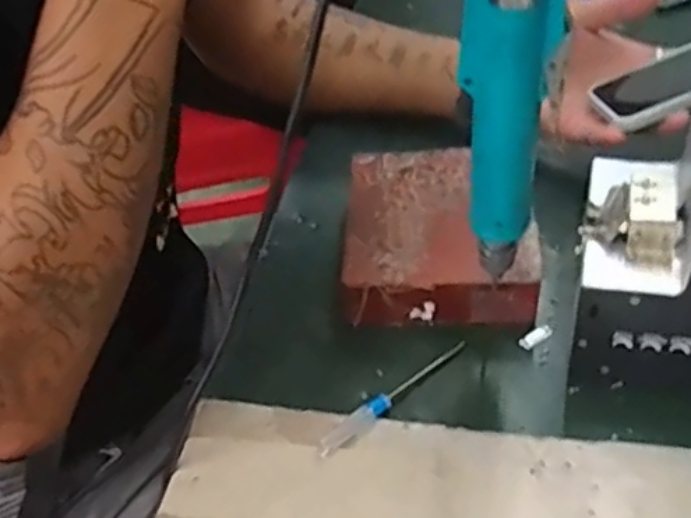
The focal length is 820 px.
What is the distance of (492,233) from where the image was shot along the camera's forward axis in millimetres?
460

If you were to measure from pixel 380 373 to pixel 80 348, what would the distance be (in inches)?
7.37

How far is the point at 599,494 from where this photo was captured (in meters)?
0.44

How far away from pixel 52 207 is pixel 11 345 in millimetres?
67

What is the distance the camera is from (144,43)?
399 mm

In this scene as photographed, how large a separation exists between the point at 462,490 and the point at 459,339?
0.11 meters

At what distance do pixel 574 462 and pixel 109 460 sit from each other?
0.36 m

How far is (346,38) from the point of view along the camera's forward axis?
0.71 metres

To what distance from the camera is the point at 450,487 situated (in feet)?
1.48

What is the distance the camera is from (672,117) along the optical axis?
1.840 ft

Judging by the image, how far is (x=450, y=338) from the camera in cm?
53.1

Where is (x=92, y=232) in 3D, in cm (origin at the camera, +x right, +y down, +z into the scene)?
(-11.9, -1.1, 40.0)

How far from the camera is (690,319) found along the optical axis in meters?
0.45

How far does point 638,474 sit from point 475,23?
260 millimetres

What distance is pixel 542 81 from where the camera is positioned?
1.292ft

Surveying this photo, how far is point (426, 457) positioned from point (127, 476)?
0.27m

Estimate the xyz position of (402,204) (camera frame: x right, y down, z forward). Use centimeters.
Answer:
(4.2, -3.6, 58.5)

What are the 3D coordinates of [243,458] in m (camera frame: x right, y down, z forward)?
(-0.060, 0.119, 0.478)
